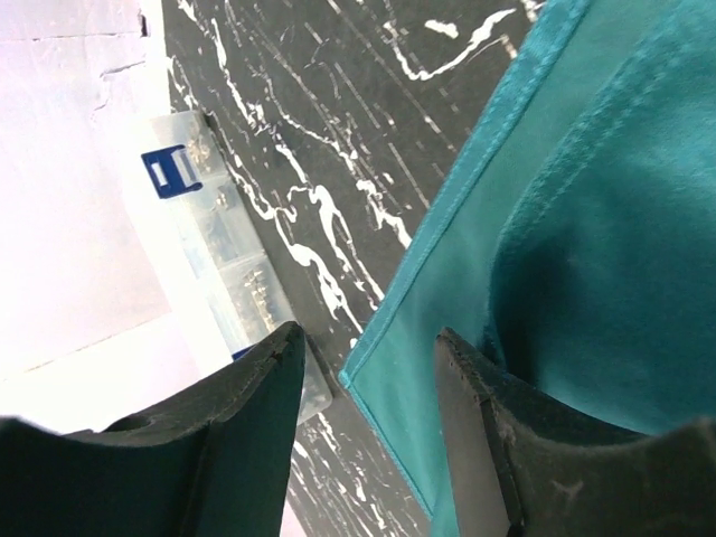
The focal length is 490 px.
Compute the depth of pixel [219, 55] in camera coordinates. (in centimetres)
approximately 23.9 centimetres
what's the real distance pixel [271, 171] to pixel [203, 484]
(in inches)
approximately 7.6 inches
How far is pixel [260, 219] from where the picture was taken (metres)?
approximately 0.276 metres
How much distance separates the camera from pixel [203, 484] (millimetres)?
approximately 63 millimetres
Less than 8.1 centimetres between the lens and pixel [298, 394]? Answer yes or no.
no
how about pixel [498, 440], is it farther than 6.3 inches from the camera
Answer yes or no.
no
